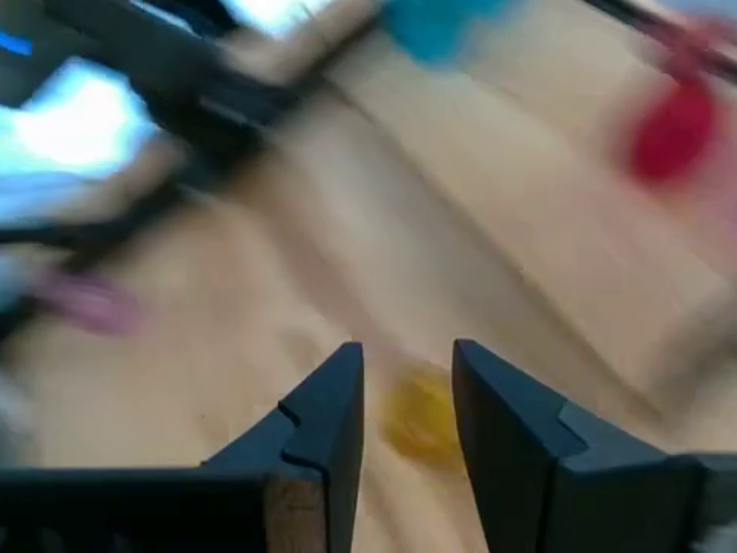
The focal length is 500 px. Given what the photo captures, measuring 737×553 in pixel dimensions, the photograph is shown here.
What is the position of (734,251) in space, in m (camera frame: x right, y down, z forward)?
(0.224, -0.016, 0.305)

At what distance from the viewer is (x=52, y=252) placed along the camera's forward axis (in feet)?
1.739

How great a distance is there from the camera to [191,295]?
52.2 centimetres

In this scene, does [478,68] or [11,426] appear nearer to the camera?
[478,68]

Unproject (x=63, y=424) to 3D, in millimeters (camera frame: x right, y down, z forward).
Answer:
(-321, 156, 518)

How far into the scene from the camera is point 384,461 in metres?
0.380

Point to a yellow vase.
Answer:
(416, 418)

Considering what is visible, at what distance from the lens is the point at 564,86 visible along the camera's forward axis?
15.69 inches

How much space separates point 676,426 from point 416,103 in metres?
0.324

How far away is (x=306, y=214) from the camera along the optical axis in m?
0.506

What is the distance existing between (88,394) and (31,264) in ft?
0.479

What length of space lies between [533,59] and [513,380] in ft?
1.339

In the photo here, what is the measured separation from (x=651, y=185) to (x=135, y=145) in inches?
23.87

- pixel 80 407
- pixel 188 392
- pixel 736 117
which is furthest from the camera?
pixel 80 407

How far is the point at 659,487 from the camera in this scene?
43 mm

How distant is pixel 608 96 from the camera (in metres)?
0.380

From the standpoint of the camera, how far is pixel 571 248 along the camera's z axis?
346 millimetres

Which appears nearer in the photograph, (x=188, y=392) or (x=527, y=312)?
(x=527, y=312)
